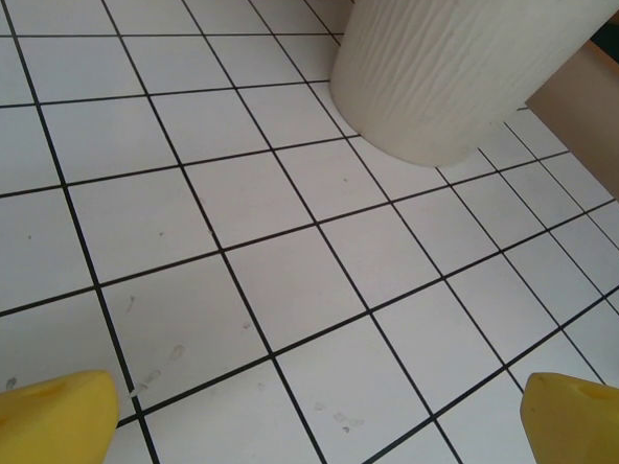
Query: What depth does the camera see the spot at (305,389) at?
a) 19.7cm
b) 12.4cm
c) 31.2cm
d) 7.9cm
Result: c
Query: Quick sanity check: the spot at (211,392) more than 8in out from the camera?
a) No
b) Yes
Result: b
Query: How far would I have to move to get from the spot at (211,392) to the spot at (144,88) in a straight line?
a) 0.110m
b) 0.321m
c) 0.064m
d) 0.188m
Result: b
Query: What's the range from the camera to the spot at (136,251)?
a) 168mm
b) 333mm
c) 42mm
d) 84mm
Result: b
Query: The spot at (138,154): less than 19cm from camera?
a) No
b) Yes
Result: a
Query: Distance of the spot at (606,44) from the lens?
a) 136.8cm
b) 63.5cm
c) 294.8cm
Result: b
